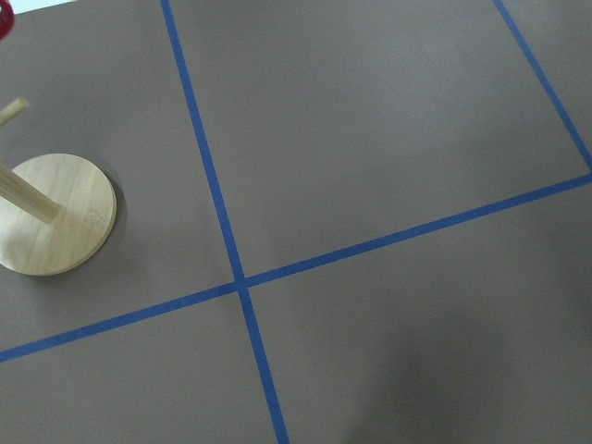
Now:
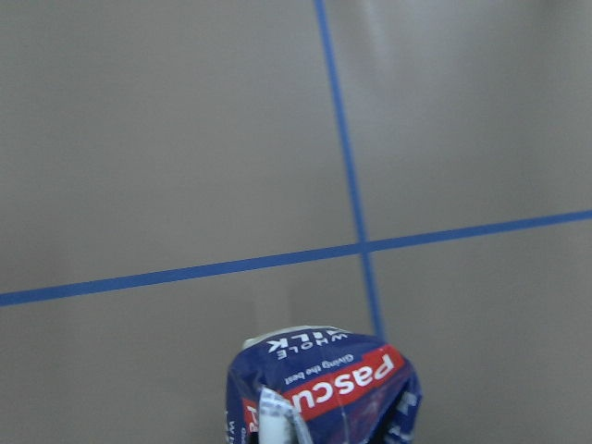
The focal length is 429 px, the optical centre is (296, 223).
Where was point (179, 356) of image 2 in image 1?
[528, 268]
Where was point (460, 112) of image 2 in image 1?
out of view
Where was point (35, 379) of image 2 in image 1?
[426, 304]
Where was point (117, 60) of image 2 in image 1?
[392, 56]
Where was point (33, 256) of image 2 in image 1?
[389, 212]
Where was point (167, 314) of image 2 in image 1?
[505, 236]
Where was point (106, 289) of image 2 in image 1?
[451, 226]
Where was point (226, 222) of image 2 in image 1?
[521, 157]
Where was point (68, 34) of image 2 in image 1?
[351, 46]
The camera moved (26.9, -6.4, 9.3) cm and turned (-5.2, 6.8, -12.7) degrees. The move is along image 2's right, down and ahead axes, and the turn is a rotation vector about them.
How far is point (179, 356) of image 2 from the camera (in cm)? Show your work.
Same point in image 1: (528, 268)
Lens distortion: small
With the camera's turn undone = (528, 268) rotated by (5.2, -6.8, 12.7) degrees = (454, 269)
Disparity in x = 454 − 179 = 275 px
Pixels from centre = 454 − 296 = 158 px
Depth = (focal length × move right − pixels from centre × move ahead) ÷ disparity = (429 × 26.9 − 158 × 9.3) ÷ 275 = (11540.1 − 1469.4) ÷ 275 = 10070.7 ÷ 275 = 36.6 cm
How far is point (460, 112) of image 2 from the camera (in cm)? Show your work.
Same point in image 1: out of view, so can't triangulate
Estimated depth ≈ 47.1 cm
